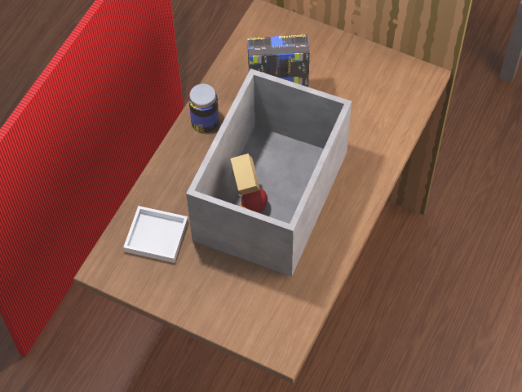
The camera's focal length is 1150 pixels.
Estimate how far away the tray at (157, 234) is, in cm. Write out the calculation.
Physical size ≈ 13.0 cm
Endpoints: (130, 228), (181, 239)
Apparent size = √((181 - 130)² + (239 - 228)²) = 52 px
Distance from the camera = focal length × physical size / apparent size = 1150 × 13.0 / 52 = 287.5 cm
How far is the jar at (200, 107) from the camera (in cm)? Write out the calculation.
Physical size ≈ 6.9 cm
Endpoints: (190, 109), (217, 106)
Apparent size = √((217 - 190)² + (109 - 106)²) = 27 px
Distance from the camera = focal length × physical size / apparent size = 1150 × 6.9 / 27 = 293.9 cm
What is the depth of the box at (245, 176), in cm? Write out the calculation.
Physical size ≈ 8.7 cm
Endpoints: (240, 156), (249, 192)
Apparent size = √((249 - 240)² + (192 - 156)²) = 37 px
Distance from the camera = focal length × physical size / apparent size = 1150 × 8.7 / 37 = 270.4 cm
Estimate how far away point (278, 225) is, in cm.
255.8
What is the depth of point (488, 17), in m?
4.11
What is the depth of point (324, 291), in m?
2.72
